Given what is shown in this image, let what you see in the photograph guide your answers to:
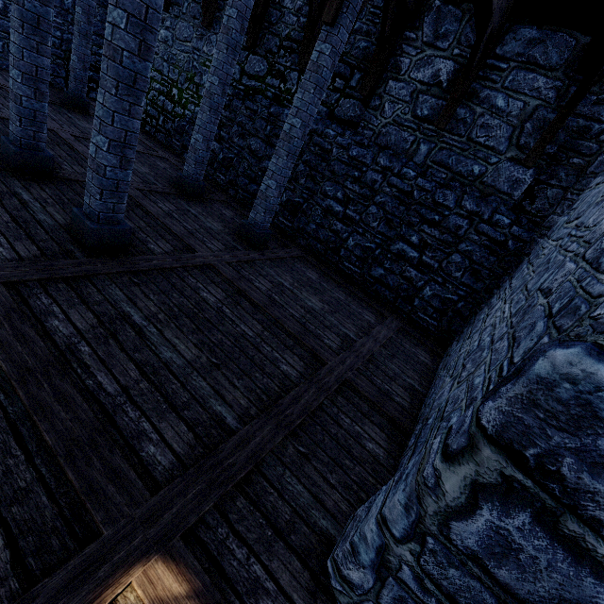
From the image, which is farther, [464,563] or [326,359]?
[326,359]

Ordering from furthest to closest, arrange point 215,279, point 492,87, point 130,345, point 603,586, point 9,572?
point 492,87
point 215,279
point 130,345
point 9,572
point 603,586

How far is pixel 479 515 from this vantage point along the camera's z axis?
1340 millimetres

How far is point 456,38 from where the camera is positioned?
6.24 m

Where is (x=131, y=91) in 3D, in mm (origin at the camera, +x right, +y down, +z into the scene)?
(-1919, -2376, 3402)

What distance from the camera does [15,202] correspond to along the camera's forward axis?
4242 mm

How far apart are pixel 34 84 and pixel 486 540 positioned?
7.23m

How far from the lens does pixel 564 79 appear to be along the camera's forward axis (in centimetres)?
552

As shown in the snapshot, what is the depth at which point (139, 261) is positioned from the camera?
4316mm

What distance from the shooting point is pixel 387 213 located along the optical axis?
7.22 m

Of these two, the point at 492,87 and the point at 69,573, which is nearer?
the point at 69,573

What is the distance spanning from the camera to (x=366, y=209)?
7414mm

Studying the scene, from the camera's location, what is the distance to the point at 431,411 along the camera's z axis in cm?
371

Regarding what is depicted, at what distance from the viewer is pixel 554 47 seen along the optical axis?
5.51 m

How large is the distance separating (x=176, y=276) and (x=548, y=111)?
737 centimetres

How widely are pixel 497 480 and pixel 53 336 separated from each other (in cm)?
350

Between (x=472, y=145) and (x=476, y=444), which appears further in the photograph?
(x=472, y=145)

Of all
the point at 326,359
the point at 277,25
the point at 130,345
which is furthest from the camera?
the point at 277,25

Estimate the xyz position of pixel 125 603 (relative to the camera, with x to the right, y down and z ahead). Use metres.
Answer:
(-0.97, 1.65, 1.65)

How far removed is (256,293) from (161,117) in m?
10.4

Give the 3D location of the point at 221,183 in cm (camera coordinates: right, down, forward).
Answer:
(-258, -379, 966)

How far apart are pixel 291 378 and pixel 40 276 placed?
301 cm

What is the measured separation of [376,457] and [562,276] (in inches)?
101
